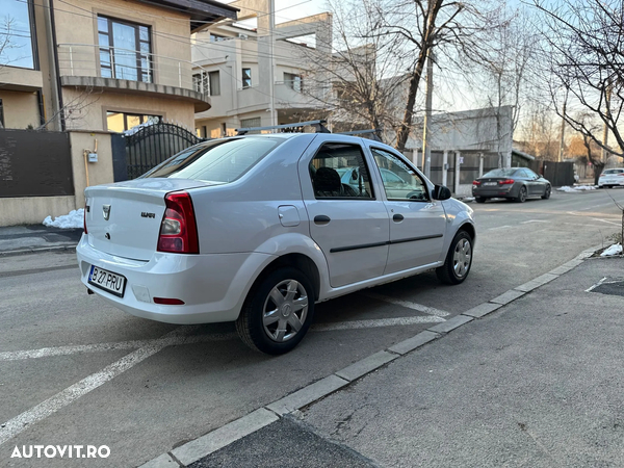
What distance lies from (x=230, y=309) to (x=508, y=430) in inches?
75.5

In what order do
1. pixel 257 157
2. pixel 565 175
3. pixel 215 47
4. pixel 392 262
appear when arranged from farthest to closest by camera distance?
1. pixel 565 175
2. pixel 215 47
3. pixel 392 262
4. pixel 257 157

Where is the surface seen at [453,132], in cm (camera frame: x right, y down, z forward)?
(1004, -717, 3212)

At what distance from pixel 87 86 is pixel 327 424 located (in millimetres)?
15620

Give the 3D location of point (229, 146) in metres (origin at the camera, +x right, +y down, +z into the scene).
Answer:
(-0.74, -0.79, 4.08)

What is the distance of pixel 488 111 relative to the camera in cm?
2952

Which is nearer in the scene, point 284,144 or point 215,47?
point 284,144

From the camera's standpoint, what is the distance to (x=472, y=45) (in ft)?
57.8

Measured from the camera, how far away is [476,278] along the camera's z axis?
6.14m

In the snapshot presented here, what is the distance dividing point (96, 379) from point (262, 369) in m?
1.19

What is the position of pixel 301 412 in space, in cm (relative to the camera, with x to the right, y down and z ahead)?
(-7, 111, 283)

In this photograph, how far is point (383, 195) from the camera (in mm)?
4516

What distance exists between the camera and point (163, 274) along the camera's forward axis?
3.05 metres

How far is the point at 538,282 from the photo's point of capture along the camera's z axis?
5824 mm

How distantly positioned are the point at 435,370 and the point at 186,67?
17378 mm

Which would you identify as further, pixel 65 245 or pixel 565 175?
pixel 565 175

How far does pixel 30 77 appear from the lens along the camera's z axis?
1455cm

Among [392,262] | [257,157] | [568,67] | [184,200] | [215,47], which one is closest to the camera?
[184,200]

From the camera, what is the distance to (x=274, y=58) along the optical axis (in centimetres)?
2611

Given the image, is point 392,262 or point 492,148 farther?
point 492,148

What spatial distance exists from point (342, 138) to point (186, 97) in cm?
1460

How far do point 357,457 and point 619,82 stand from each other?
6564 millimetres

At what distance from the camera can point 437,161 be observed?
73.4ft
